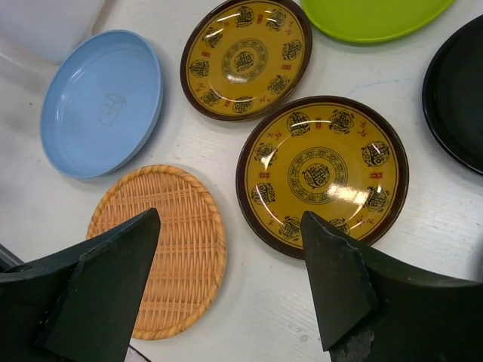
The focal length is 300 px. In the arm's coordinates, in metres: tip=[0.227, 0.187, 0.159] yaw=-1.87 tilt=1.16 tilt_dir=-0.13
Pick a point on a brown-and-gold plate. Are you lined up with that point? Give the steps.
Brown-and-gold plate: at (324, 156)
Going straight down, the gripper lands at: (290, 236)
Offset right in the picture ≈ 0.036 m
Offset up in the picture ≈ 0.073 m
Picture right, in the arm's axes = (cos(yaw), sin(yaw)) = (cos(-1.87), sin(-1.87)) = (-0.295, -0.956)
Picture up, in the arm's axes = (-sin(yaw), cos(yaw)) = (0.956, -0.295)
Move = offset right × picture right + offset up × picture up = 0.036 × (-0.295, -0.956) + 0.073 × (0.956, -0.295) = (0.059, -0.056) m
Goal = tip + move = (0.227, 0.187) + (0.059, -0.056) = (0.286, 0.131) m
Distance to move = √(0.059² + (-0.056)²) = 0.081 m
Lined up (within 0.02 m)? 0.081 ≥ 0.02, so no
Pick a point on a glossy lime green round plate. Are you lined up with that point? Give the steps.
Glossy lime green round plate: at (349, 20)
Going straight down, the gripper lands at: (290, 236)
Offset right in the picture ≈ 0.070 m
Offset up in the picture ≈ 0.208 m
Picture right, in the arm's axes = (cos(yaw), sin(yaw)) = (cos(-1.87), sin(-1.87)) = (-0.295, -0.956)
Picture up, in the arm's axes = (-sin(yaw), cos(yaw)) = (0.956, -0.295)
Move = offset right × picture right + offset up × picture up = 0.070 × (-0.295, -0.956) + 0.208 × (0.956, -0.295) = (0.178, -0.128) m
Goal = tip + move = (0.227, 0.187) + (0.178, -0.128) = (0.405, 0.059) m
Distance to move = √(0.178² + (-0.128)²) = 0.219 m
Lined up (within 0.02 m)? 0.219 ≥ 0.02, so no
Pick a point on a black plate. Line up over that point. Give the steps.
Black plate: at (453, 81)
Going straight down, the gripper lands at: (290, 236)
Offset right in the picture ≈ 0.145 m
Offset up in the picture ≈ 0.123 m
Picture right, in the arm's axes = (cos(yaw), sin(yaw)) = (cos(-1.87), sin(-1.87)) = (-0.295, -0.956)
Picture up, in the arm's axes = (-sin(yaw), cos(yaw)) = (0.956, -0.295)
Move = offset right × picture right + offset up × picture up = 0.145 × (-0.295, -0.956) + 0.123 × (0.956, -0.295) = (0.075, -0.175) m
Goal = tip + move = (0.227, 0.187) + (0.075, -0.175) = (0.302, 0.012) m
Distance to move = √(0.075² + (-0.175)²) = 0.190 m
Lined up before the move (within 0.02 m)? 0.190 ≥ 0.02, so no
